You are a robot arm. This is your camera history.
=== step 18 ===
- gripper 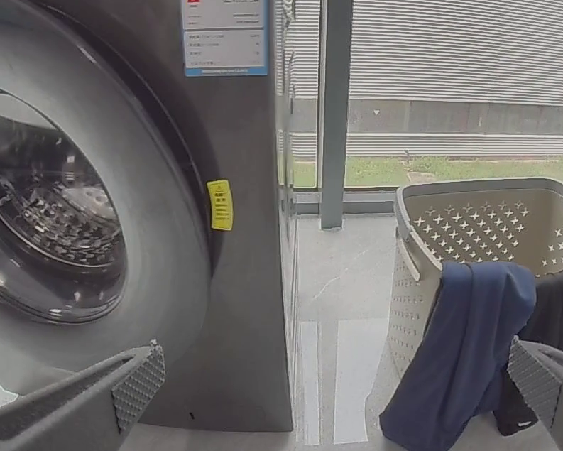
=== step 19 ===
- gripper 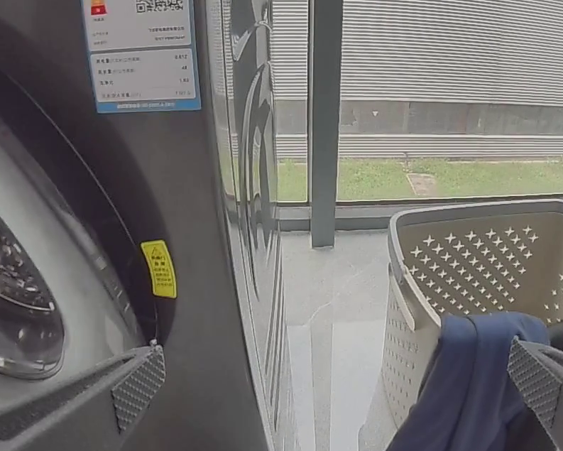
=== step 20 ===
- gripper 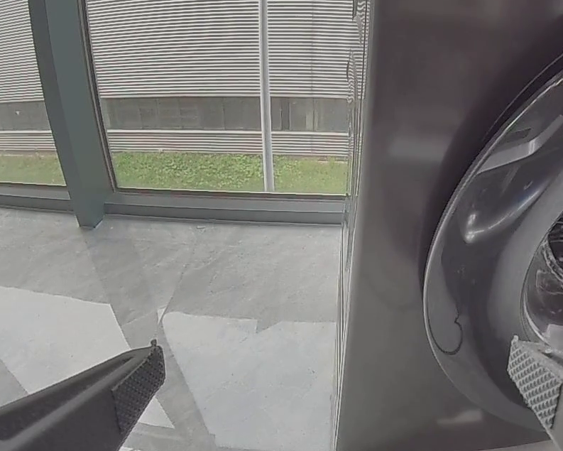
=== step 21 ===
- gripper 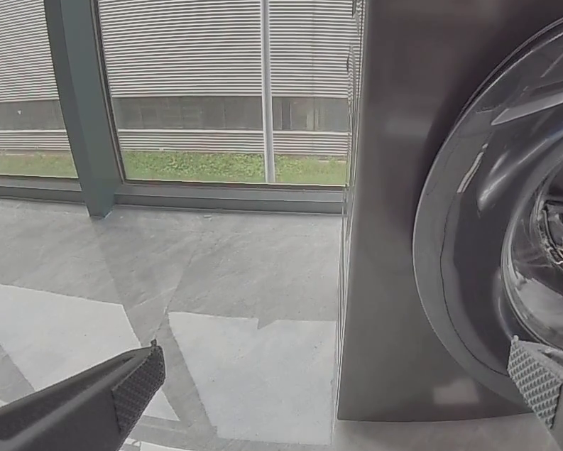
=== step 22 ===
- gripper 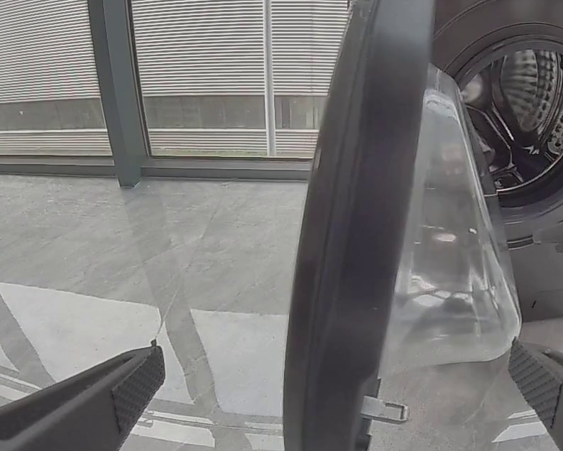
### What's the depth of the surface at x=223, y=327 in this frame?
roughly 83.1 cm

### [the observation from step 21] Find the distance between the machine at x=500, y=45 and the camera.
roughly 24.8 cm

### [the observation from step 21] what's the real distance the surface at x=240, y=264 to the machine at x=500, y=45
roughly 84.8 cm

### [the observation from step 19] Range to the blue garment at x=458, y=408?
roughly 37.3 cm

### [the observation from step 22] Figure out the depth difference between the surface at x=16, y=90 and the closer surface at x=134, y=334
roughly 54.5 cm

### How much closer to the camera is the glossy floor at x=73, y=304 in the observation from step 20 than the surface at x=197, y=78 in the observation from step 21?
17.5 cm

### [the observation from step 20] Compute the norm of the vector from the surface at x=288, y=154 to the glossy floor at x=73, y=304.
roughly 71.9 cm

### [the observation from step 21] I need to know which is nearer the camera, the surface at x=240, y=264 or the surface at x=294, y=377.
the surface at x=294, y=377

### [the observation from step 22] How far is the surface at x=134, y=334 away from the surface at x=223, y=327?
roughly 20.2 cm

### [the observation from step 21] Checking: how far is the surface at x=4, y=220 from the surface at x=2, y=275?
roughly 35.5 cm

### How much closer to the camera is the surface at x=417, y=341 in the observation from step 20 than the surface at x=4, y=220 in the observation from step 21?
82.9 cm

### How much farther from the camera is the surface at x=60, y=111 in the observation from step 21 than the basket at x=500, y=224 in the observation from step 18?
48.0 cm

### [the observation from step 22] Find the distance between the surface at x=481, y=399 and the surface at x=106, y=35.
roughly 142.9 cm

